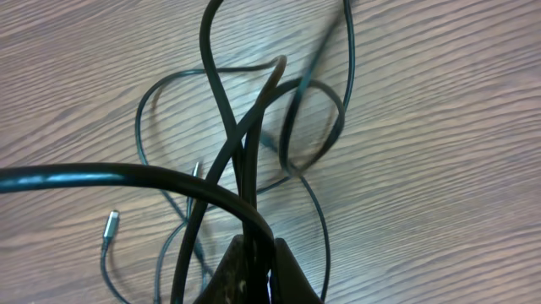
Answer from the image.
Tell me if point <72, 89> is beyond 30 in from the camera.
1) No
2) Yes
1) No
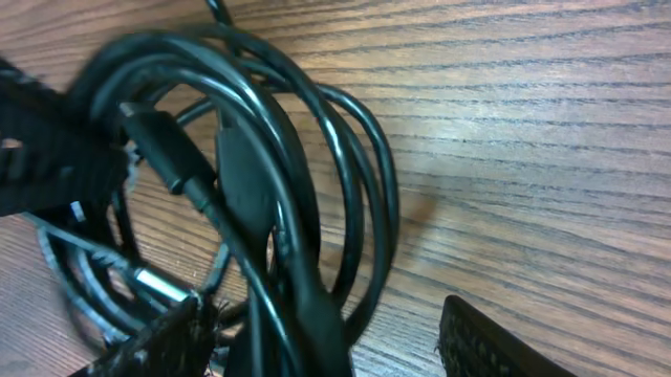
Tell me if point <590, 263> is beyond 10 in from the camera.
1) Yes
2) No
2) No
